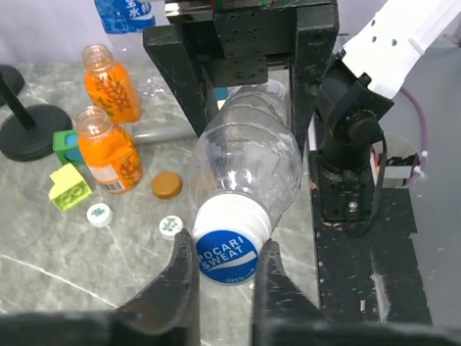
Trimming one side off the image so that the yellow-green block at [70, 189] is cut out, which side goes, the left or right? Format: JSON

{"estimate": "left"}

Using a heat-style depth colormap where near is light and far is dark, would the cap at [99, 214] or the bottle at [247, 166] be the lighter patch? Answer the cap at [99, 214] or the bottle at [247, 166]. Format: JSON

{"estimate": "the bottle"}

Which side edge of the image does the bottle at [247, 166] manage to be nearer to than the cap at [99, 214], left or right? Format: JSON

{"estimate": "right"}

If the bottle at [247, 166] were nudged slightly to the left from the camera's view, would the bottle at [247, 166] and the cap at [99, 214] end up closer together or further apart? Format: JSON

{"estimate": "closer together"}

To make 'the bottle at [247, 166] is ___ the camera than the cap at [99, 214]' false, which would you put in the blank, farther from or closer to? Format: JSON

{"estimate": "farther from"}

